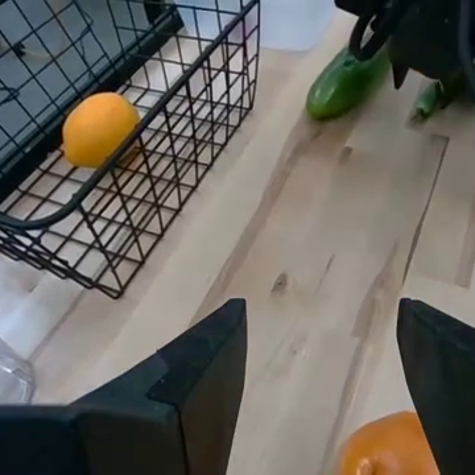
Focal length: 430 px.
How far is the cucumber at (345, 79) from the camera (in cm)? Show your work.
Physical span ≈ 4.9 cm
Opposite edges: (329, 65), (366, 98)
Apparent span = sqrt((366 - 329)^2 + (98 - 65)^2) = 50 px
Distance = focal length * physical span / apparent span = 430 * 4.9 / 50 = 42.1 cm
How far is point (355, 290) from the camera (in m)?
0.311
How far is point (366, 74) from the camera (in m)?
0.417
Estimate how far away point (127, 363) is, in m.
0.293
